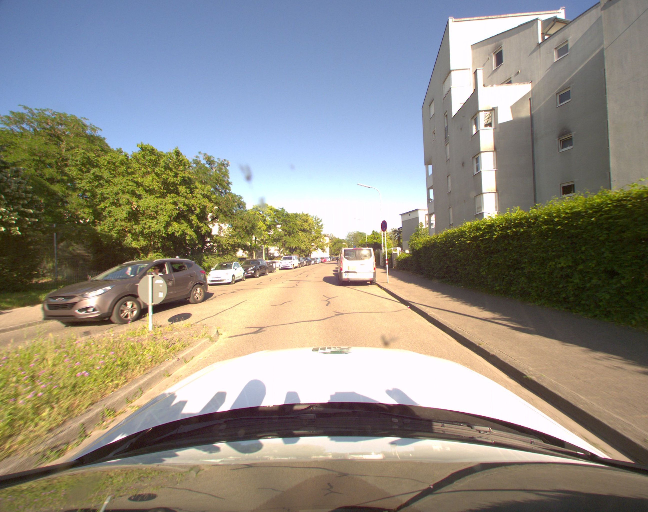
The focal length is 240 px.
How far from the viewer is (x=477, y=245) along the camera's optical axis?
846 centimetres

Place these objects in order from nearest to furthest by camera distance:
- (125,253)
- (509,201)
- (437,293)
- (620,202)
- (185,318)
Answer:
(620,202) → (185,318) → (437,293) → (509,201) → (125,253)

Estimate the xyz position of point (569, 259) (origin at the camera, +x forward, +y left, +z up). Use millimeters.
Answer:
(5165, -5136, -107)

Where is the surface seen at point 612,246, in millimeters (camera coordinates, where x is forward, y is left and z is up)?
(4458, -5225, 150)

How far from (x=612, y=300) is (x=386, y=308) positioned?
443 cm

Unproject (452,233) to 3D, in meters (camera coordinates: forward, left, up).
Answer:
(10.52, -5.39, 0.89)

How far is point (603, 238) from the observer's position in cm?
463

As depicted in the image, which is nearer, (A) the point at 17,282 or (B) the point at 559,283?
(B) the point at 559,283

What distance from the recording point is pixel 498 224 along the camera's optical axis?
776 centimetres

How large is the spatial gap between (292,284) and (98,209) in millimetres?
12809

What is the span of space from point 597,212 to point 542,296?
223 cm

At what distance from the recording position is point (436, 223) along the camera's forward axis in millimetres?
23668

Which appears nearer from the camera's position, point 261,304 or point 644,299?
point 644,299

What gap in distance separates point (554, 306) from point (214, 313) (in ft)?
28.3

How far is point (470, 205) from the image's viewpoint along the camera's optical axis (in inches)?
688

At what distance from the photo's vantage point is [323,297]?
9.17 metres

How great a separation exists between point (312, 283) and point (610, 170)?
48.8 ft

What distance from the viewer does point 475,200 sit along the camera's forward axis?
16899 mm

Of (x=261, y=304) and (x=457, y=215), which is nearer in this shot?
(x=261, y=304)

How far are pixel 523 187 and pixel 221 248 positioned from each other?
980 inches

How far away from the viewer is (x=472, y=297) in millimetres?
7328

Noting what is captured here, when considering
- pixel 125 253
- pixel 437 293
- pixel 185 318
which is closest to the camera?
pixel 185 318

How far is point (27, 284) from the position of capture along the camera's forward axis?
11.1 meters
